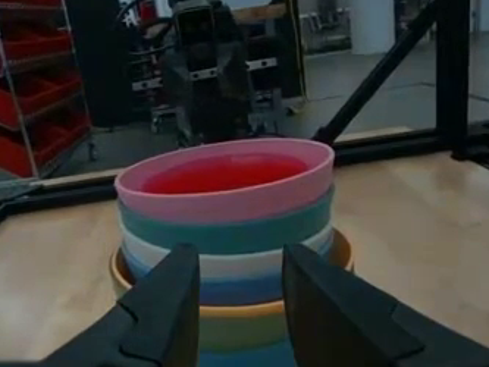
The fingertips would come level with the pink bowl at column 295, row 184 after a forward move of 140 mm.
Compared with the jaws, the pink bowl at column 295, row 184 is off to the right.
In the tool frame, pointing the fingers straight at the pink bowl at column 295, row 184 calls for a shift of 38 mm right and 32 mm down.
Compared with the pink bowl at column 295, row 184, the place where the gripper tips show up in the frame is lower.
